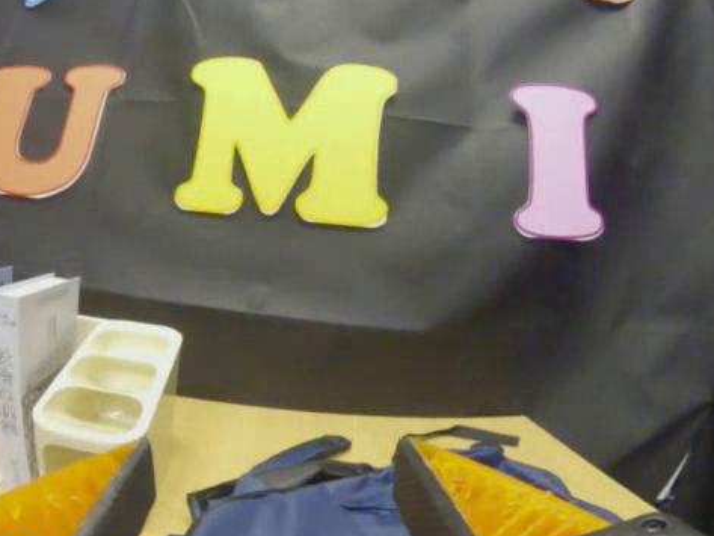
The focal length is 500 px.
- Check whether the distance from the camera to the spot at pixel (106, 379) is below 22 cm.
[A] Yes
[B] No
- [B]
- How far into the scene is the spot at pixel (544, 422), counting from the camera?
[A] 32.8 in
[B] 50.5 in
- [A]
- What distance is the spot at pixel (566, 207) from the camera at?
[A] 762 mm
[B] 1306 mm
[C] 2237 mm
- [A]
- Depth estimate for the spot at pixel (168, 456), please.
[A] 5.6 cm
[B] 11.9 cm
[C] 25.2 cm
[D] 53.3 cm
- [D]
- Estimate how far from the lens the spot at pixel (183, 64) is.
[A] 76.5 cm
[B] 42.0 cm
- [A]
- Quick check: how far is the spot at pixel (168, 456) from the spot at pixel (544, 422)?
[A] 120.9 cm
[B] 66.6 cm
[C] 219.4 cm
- [B]
